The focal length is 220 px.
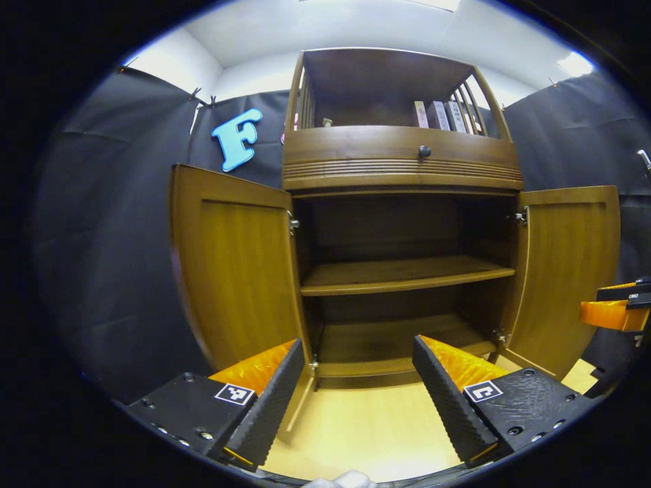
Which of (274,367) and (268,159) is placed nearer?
(274,367)

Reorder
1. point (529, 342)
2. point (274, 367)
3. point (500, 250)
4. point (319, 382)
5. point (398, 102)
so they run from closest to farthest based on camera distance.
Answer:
point (274, 367) < point (529, 342) < point (500, 250) < point (319, 382) < point (398, 102)

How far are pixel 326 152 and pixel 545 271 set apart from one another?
0.531m

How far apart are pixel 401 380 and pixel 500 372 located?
0.577 m

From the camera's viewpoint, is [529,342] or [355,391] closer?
[529,342]

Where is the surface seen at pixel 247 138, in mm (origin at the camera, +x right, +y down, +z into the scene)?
(-377, -535, 837)

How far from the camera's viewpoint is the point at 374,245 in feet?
2.463

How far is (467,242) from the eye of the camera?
639 mm

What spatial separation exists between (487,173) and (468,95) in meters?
0.526

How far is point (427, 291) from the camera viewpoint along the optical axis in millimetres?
744

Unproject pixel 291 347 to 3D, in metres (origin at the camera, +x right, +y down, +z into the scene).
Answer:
(-0.026, 0.080, 0.133)

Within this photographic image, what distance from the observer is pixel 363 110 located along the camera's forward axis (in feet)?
2.326

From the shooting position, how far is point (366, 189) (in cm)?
38.7

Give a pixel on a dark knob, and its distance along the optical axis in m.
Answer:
(425, 150), 0.351 m

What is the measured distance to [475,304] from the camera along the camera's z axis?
579mm

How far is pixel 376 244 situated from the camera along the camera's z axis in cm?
75.0

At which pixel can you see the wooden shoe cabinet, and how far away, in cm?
(399, 170), 37.4 cm

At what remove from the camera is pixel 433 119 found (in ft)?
1.834

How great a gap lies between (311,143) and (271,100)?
0.753m

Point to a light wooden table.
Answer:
[365,426]
